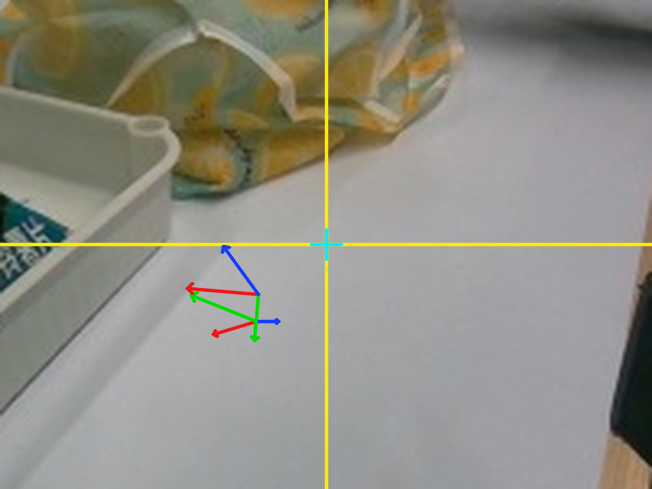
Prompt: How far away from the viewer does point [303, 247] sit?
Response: 28.9cm

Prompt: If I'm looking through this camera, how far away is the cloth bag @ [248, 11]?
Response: 29.2cm

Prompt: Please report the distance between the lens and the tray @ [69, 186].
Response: 29.8cm

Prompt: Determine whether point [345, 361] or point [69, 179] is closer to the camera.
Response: point [345, 361]

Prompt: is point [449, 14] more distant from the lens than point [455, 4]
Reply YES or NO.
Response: NO

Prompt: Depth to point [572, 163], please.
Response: 36.7cm

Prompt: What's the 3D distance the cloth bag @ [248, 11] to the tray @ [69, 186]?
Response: 10.7cm

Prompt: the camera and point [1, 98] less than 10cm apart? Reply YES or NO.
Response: NO

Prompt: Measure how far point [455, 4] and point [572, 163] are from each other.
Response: 23.6cm

